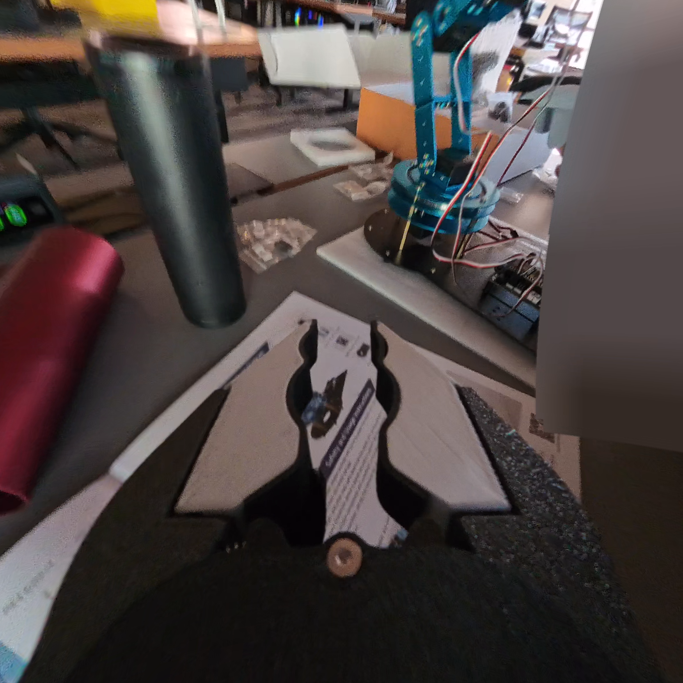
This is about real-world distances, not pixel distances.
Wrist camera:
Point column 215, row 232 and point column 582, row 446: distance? 32.3 cm
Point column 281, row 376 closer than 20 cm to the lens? yep
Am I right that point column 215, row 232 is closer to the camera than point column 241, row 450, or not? nope
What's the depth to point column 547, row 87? 34.3 cm
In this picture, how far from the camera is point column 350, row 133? 69.4 cm
